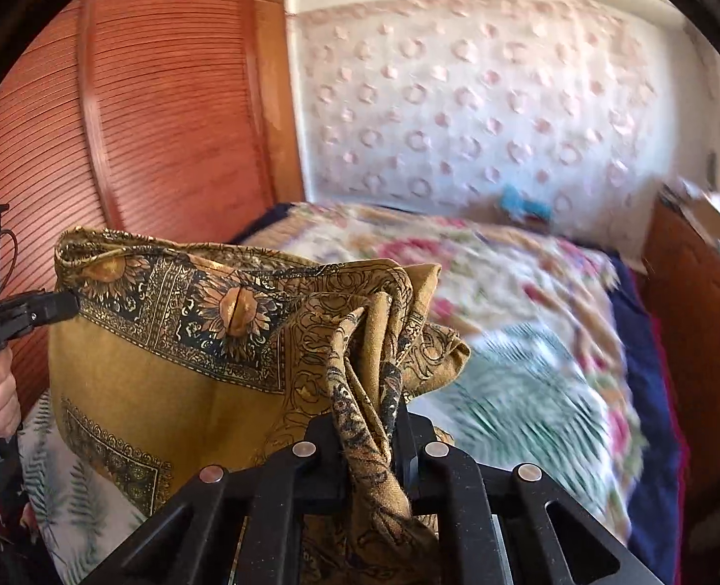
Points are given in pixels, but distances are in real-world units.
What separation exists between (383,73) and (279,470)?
2030mm

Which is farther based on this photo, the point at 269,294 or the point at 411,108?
the point at 411,108

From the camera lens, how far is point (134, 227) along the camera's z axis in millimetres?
724

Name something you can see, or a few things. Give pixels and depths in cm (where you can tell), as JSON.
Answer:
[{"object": "cloth", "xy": [175, 353], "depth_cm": 13.8}, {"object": "wooden wardrobe", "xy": [126, 127]}]

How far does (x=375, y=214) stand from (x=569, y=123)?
4.095 feet

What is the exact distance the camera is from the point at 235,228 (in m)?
1.121

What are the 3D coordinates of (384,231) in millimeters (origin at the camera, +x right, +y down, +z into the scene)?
(96, -240, 1171)

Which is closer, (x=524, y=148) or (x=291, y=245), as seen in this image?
(x=291, y=245)

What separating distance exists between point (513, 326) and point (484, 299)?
0.130 metres

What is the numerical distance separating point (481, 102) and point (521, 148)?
1.144 ft

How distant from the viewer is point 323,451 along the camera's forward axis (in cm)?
7.7

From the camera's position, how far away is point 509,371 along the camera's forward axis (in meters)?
0.266

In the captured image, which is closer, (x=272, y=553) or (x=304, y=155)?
(x=272, y=553)

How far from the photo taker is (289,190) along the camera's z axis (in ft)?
7.090

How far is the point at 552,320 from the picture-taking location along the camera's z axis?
67.4 centimetres

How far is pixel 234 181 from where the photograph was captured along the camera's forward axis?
1.055 metres

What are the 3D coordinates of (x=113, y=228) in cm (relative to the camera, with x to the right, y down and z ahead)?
(-72.2, -20.3, 66.0)

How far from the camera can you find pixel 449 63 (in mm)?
1326
